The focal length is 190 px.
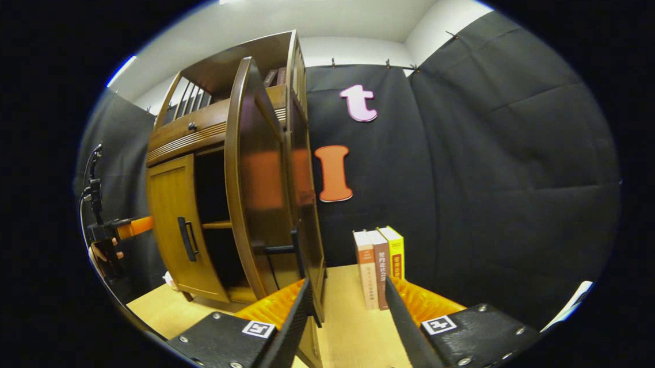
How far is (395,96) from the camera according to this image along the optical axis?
0.95 meters

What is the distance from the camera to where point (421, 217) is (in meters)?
0.86

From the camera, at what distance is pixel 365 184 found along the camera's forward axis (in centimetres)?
90.8

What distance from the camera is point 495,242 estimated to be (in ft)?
1.47

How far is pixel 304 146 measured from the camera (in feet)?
2.02

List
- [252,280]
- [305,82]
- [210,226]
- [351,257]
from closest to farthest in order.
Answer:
[252,280], [210,226], [305,82], [351,257]

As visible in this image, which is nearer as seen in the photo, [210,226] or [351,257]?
[210,226]

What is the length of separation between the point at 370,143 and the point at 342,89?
16.74 inches

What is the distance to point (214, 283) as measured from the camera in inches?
16.11

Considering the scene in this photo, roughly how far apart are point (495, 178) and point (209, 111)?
102.2cm

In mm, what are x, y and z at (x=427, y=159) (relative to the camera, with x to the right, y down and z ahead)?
(544, -160, 892)

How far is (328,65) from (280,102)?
36.60 inches

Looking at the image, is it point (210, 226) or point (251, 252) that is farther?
point (210, 226)

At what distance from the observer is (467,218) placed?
0.63 m

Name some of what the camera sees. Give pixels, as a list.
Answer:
- light wooden table [164, 310]

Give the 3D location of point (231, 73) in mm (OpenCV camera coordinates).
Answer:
(-530, -669, 703)

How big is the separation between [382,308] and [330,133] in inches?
35.71

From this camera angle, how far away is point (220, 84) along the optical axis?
0.76 meters
